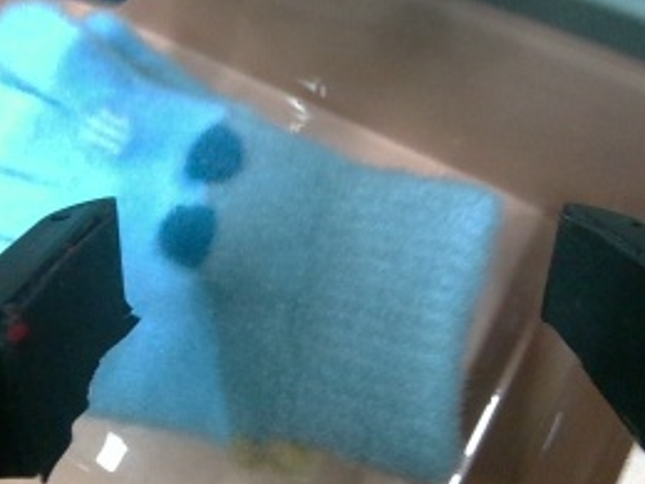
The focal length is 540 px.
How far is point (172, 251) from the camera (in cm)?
11.9
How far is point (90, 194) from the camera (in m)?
0.12
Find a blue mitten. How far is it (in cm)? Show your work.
Pixel: (308, 256)
Edge pixels: (128, 417), (264, 125)
Size in pixels = √((264 − 128)² + (417 − 125)²) = 322 px
Physical size ≈ 6.8 cm
Depth = focal length × physical size ÷ size in pixels = 540 × 6.8 ÷ 322 = 11.4 cm
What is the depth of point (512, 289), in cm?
16.1
